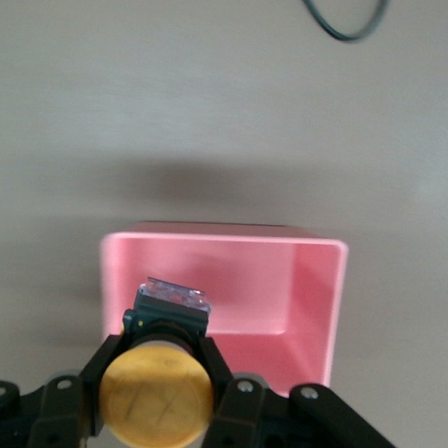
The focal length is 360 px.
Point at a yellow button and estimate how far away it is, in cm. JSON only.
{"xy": [154, 387], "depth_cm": 12.0}
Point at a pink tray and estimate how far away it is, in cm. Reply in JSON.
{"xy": [271, 279], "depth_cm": 29.0}
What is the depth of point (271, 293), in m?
0.293
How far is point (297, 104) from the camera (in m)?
0.265
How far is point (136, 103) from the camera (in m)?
0.261
